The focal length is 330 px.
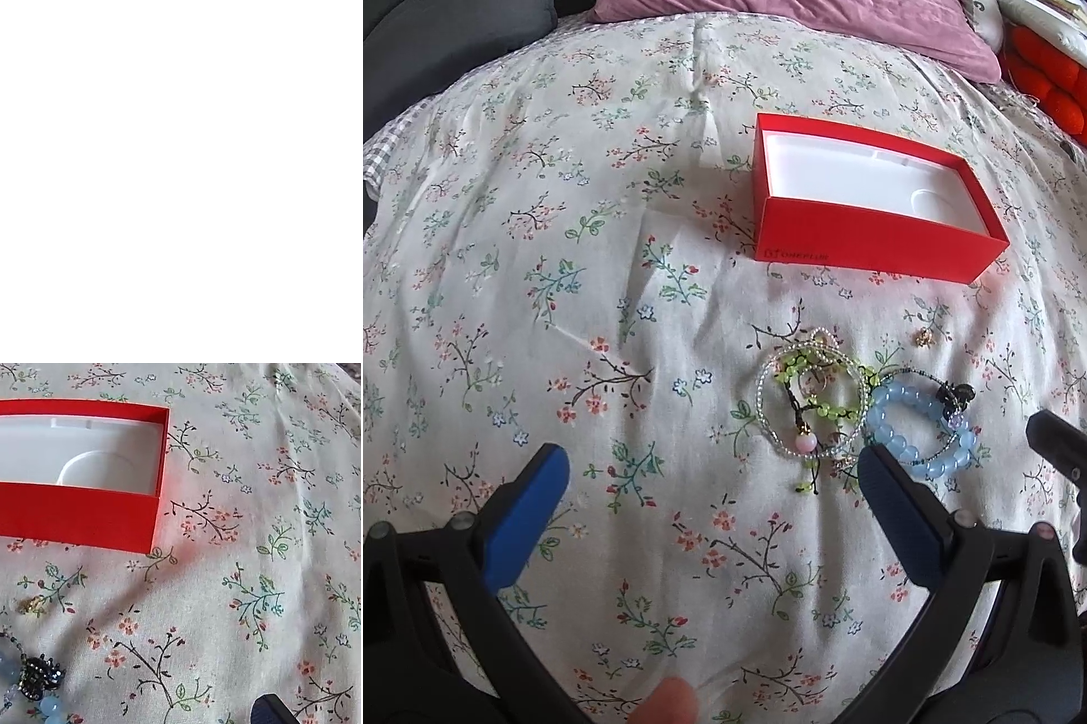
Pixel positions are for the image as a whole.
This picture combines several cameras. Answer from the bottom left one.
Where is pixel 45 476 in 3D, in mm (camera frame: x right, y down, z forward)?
(-87, -47, 206)

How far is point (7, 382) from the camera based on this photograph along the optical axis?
1.009ft

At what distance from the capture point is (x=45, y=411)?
0.752ft

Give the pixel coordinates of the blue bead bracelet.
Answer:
[9, 699]

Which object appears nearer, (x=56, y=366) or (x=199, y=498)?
(x=199, y=498)

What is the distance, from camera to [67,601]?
0.624ft

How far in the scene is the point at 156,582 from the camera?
20.5 cm

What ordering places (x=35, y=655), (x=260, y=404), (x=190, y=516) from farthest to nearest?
1. (x=260, y=404)
2. (x=190, y=516)
3. (x=35, y=655)

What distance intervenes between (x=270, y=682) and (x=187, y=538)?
4.41 inches

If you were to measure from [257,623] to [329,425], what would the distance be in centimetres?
27.0

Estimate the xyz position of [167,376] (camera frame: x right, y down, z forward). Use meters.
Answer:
(-0.006, -0.188, 0.341)

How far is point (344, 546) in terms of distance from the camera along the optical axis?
0.258 metres

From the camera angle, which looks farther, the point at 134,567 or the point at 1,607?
the point at 134,567

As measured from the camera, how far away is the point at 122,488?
8.17 inches

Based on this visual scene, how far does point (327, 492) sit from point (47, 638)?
26.3 centimetres

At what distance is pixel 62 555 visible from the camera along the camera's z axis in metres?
0.212

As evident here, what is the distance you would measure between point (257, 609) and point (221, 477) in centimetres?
11.8

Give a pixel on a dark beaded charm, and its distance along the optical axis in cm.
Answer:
(40,678), 15.9 cm

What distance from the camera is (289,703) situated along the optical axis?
17.9 cm
